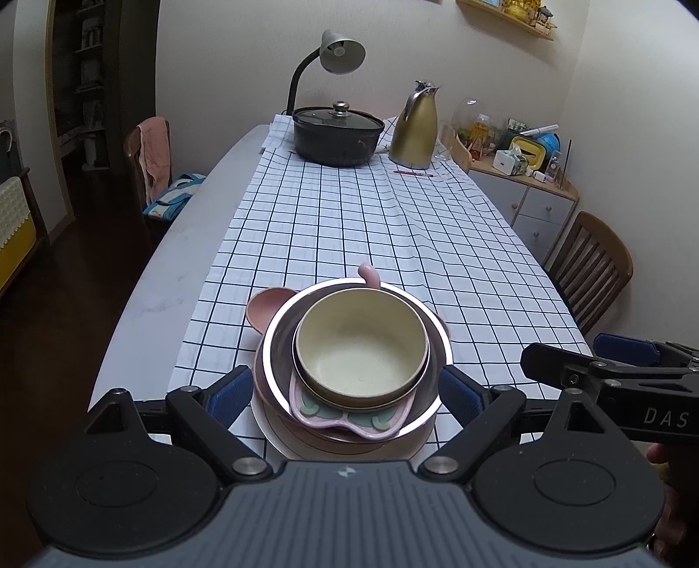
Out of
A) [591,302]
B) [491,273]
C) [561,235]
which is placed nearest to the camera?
[491,273]

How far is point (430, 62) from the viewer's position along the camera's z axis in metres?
1.052

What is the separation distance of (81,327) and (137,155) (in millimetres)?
825

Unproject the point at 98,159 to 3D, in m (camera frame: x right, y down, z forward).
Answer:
(-2.363, -1.254, 2.254)

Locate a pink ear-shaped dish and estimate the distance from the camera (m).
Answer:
[262, 306], 0.378 m

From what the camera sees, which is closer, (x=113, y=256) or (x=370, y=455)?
(x=370, y=455)

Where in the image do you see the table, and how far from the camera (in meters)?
[174, 279], 0.453 meters

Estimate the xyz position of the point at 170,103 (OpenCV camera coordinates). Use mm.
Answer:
(-746, -795, 1074)

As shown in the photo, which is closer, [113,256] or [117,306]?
[117,306]

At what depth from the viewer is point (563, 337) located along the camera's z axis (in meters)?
0.495

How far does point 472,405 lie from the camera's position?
10.2cm

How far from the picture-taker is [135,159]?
882 mm

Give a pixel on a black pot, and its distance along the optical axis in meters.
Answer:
(334, 137), 0.784 meters

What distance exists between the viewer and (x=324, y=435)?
0.814 feet

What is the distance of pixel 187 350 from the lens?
36.6 cm

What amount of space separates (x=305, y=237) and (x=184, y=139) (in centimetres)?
103.6

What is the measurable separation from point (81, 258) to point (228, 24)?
1.480 m

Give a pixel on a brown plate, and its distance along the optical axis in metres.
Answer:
[306,442], 0.280 metres

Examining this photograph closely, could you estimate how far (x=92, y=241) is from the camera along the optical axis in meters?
1.548

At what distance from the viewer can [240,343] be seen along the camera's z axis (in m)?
0.390

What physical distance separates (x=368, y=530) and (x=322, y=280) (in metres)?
0.467

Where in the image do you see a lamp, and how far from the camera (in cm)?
(341, 55), 80.7 cm

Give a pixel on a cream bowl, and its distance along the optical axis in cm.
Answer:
[360, 349], 31.8 cm
